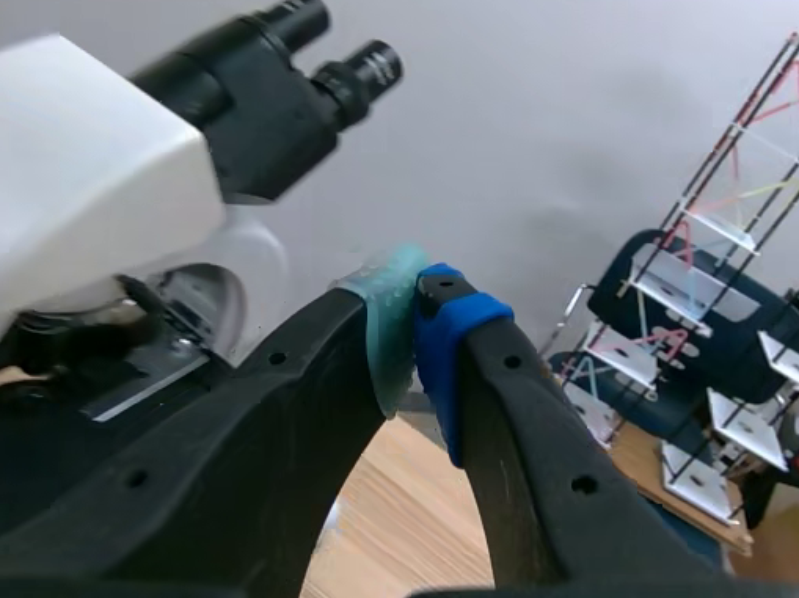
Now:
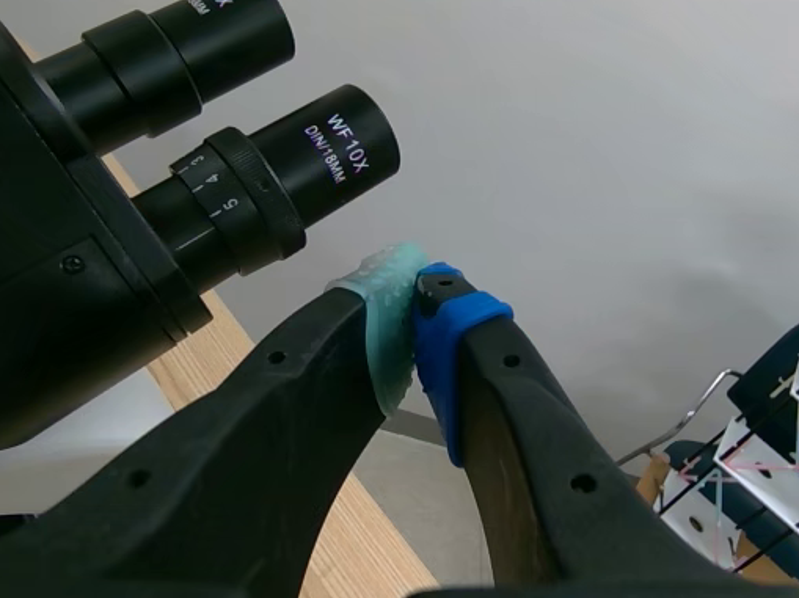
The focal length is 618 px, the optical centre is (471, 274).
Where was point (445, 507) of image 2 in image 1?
hidden
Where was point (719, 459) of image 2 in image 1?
[587, 347]
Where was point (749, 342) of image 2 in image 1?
[597, 264]
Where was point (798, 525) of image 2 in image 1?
[651, 383]
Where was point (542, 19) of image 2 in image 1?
[394, 11]
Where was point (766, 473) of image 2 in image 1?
[623, 353]
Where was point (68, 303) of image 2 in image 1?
[296, 132]
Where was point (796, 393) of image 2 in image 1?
[634, 282]
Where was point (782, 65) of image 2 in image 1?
[587, 34]
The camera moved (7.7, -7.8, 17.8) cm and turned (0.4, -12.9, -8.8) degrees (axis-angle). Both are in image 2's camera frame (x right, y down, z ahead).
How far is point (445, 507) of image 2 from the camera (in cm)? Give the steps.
Match in image 1: hidden, so can't triangulate
Depth by eye ≈ 148.0 cm
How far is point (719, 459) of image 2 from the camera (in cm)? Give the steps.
Match in image 1: (587, 347)
Lens distortion: small
Without the rotation = (587, 347) rotated by (-0.4, 12.9, 8.8) degrees = (725, 386)
Parallax in y = 386 − 459 = -73 px
Pixels from centre = 386 − 274 = 112 px
Depth = (focal length × move down − pixels from centre × move ahead) ÷ parallax = (618 × (-7.8) − 112 × 17.8) ÷ (-73) = (-4820.4 − 1993.6) ÷ (-73) = -6814 ÷ (-73) = 93.3 cm
